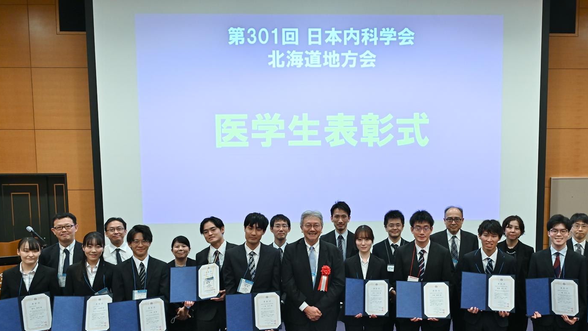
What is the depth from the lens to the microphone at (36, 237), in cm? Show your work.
Edges: (27, 225), (46, 247)
Physical size across the line of sight ≈ 29.8 cm
Apparent size = √((46 - 27)² + (247 - 225)²) = 29 px
Focal length ≈ 390 px
Distance from the camera = focal length · physical size / apparent size = 390 · 29.8 / 29 = 400.8 cm
